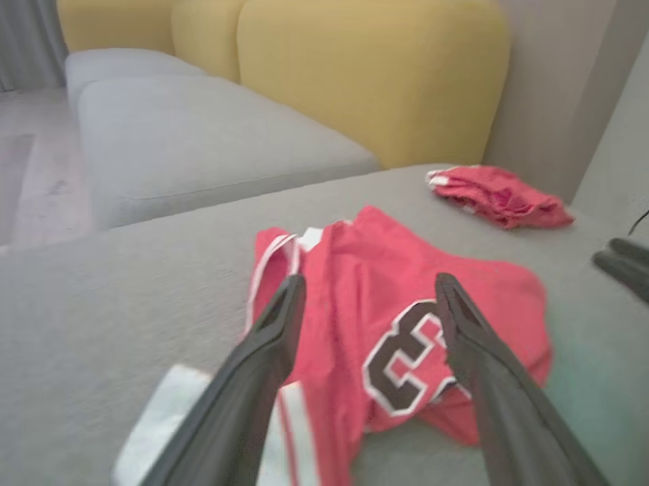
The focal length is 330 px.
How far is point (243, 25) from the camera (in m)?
1.300
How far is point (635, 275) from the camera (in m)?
0.180
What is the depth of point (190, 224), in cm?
37.1
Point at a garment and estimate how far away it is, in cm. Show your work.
Position in the image: (481, 187)
Opposite edges: (440, 170), (563, 226)
Apparent size = √((563 - 440)² + (226 - 170)²) = 135 px
Actual size ≈ 19.1 cm
Distance = focal length × actual size / apparent size = 330 × 19.1 / 135 = 46.7 cm
